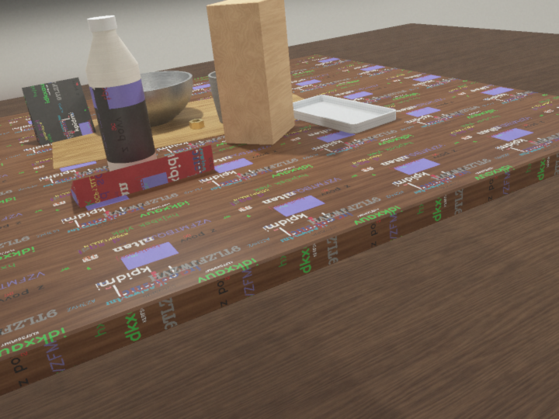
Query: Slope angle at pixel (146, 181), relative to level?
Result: 90 degrees.
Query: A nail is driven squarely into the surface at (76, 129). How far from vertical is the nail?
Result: 70 degrees.
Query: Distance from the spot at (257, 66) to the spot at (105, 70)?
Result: 17.8 centimetres.
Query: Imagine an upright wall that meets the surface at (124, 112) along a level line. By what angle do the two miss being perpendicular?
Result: 90 degrees.
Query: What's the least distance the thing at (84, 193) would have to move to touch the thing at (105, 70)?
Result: 0.6 centimetres.
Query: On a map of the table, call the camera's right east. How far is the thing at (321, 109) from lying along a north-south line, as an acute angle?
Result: 34 degrees.
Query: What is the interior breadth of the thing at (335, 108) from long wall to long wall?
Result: 7.9 centimetres.
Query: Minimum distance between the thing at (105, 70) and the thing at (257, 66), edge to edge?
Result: 9.5 centimetres.
